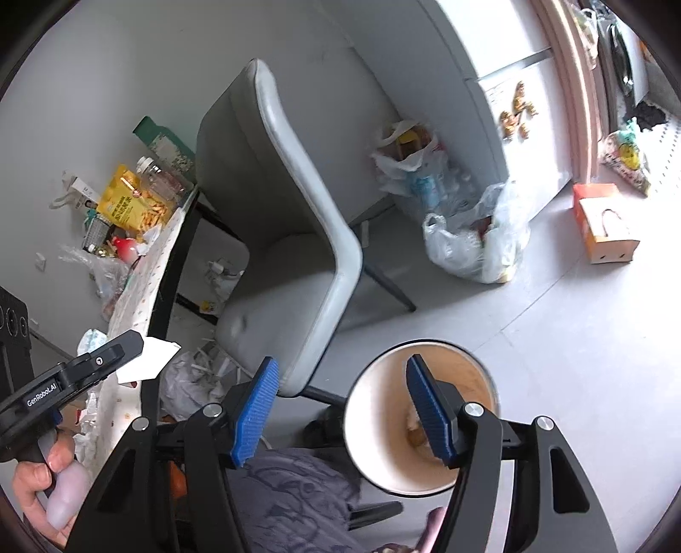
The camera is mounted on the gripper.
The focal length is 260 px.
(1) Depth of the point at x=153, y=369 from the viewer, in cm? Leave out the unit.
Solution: 14.6
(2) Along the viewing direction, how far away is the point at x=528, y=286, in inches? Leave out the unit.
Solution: 26.8
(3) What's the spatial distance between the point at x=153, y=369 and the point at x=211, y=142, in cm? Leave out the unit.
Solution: 68.5
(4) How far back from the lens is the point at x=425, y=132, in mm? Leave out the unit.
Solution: 803
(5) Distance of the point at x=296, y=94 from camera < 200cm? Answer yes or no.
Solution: Yes
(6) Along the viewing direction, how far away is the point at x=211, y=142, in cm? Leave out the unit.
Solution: 58.3
